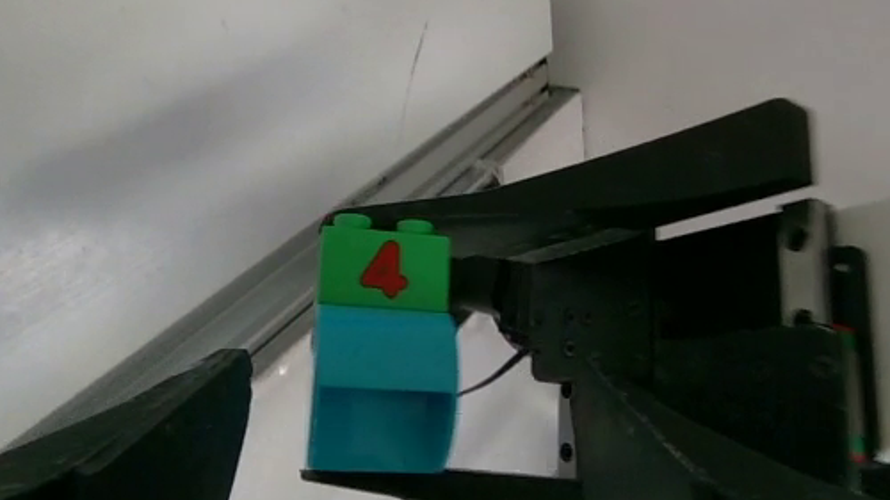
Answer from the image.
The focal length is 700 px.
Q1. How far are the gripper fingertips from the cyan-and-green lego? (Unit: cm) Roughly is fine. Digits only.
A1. 1

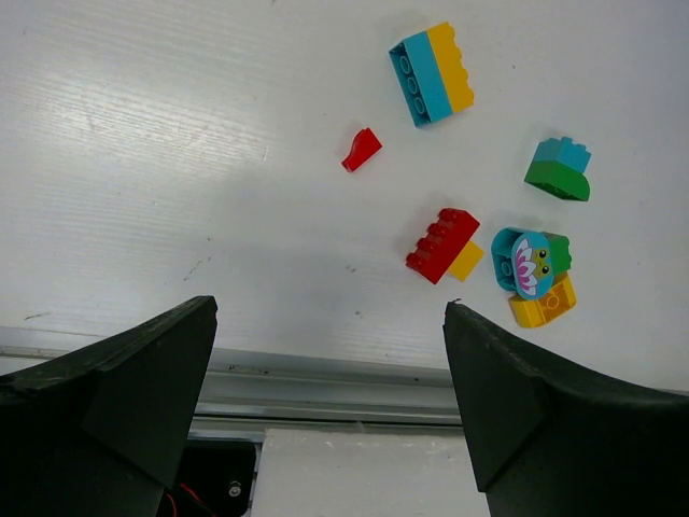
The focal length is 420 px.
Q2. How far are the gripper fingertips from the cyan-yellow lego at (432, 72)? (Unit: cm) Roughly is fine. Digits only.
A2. 24

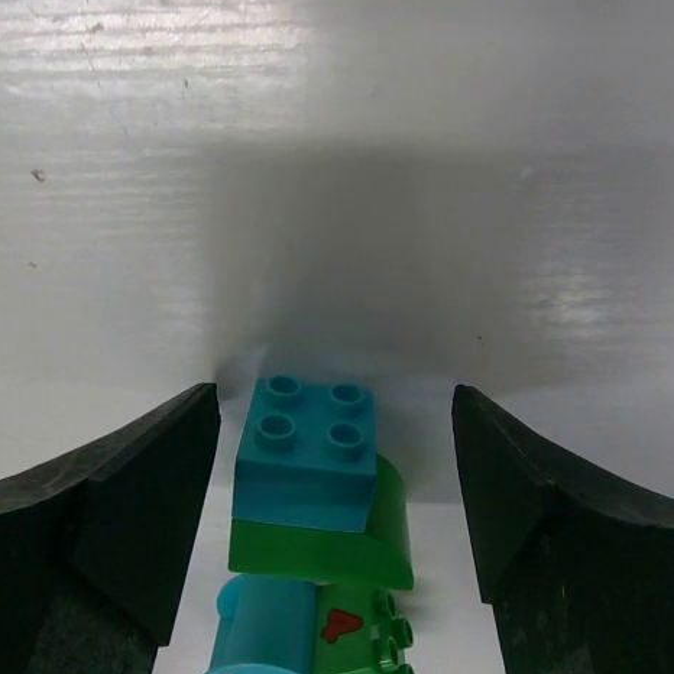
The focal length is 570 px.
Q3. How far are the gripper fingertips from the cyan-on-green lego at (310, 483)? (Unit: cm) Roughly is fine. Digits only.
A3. 3

